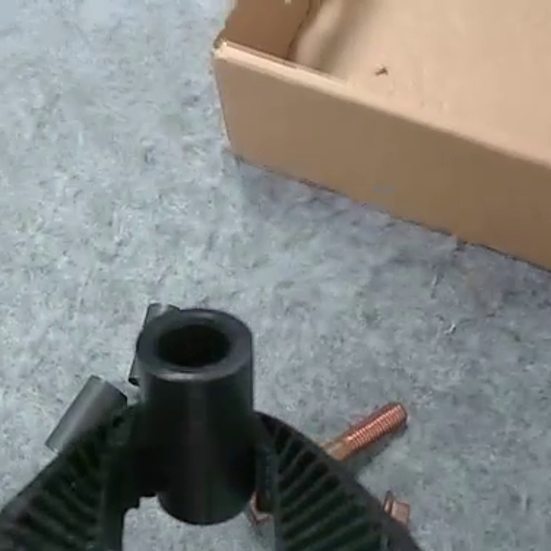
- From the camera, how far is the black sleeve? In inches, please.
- 4.4 inches
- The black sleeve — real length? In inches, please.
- 1.7 inches
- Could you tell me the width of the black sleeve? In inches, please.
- 0.8 inches
